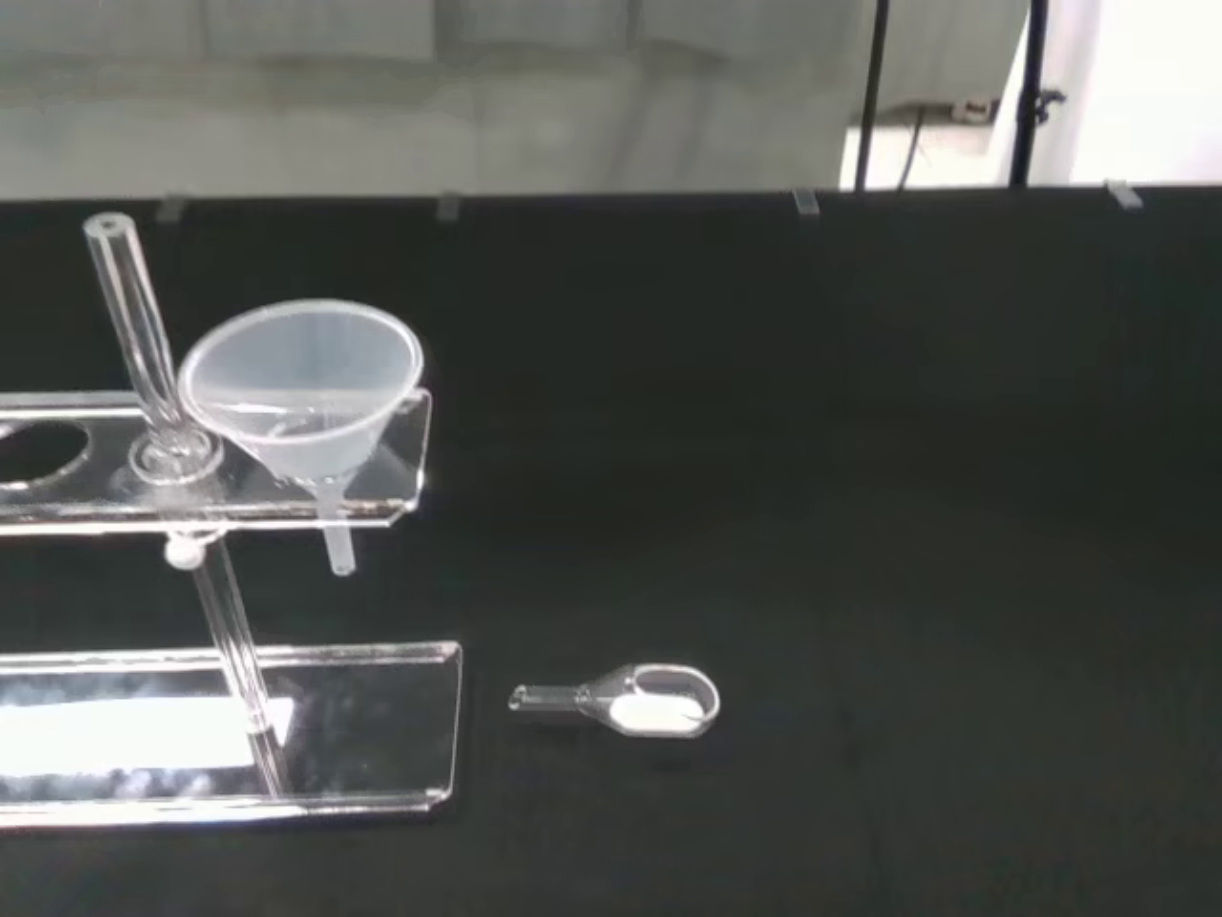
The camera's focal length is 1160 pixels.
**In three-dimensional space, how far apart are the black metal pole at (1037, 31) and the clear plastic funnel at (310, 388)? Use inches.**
Around 42.6 inches.

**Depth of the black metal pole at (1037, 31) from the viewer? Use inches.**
Around 50.7 inches.

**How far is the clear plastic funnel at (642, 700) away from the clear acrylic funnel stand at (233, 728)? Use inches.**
Around 8.1 inches.

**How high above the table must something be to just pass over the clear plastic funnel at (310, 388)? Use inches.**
Around 8.7 inches.

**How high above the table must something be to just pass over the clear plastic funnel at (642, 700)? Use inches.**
Around 0.7 inches.

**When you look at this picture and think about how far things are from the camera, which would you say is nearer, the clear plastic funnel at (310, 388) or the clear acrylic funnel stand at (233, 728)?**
The clear plastic funnel.

